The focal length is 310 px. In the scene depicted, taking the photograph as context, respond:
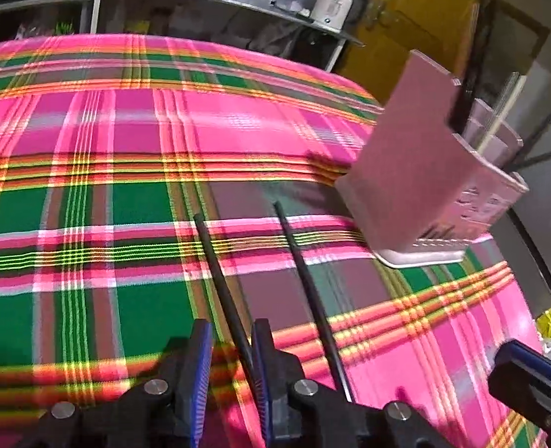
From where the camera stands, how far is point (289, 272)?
184 mm

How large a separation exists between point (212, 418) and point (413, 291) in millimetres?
176

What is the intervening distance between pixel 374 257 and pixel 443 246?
80 millimetres

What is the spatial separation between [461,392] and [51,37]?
2.159ft

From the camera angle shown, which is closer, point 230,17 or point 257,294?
point 257,294

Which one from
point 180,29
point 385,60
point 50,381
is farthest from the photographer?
point 385,60

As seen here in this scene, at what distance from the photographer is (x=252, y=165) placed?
24.0 cm

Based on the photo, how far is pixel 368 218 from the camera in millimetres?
242

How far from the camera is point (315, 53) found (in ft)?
4.678

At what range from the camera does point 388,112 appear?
218 mm

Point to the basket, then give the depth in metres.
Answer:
(422, 170), 0.192 metres

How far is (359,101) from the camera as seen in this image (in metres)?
0.510

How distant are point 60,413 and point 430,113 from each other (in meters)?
0.241

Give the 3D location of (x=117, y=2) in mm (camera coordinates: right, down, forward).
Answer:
(-619, -974, 919)

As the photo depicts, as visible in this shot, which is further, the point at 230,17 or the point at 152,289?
the point at 230,17

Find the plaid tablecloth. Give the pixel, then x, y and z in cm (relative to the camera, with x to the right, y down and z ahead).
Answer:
(39,200), at (-14.0, -1.8, 14.4)

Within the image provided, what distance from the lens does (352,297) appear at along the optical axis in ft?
0.621

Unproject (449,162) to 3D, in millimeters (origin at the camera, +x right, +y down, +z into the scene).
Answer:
(113, -41, 171)

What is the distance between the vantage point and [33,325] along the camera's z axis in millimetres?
102
